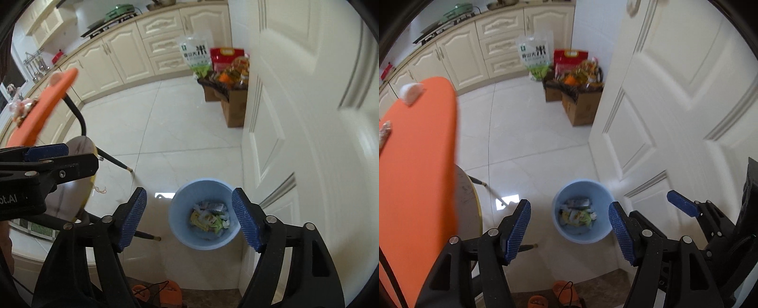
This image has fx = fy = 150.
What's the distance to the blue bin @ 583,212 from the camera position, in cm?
Relative to the camera, the blue bin @ 583,212 sits at a depth of 70.6 cm.
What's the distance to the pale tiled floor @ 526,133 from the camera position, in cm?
Relative to the camera, the pale tiled floor @ 526,133 sits at a depth of 101.6 cm.
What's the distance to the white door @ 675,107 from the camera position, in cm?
Relative to the camera, the white door @ 675,107 sits at a depth of 21.2 cm.
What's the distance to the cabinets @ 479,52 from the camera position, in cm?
Relative to the camera, the cabinets @ 479,52 sits at a depth of 93.0 cm.
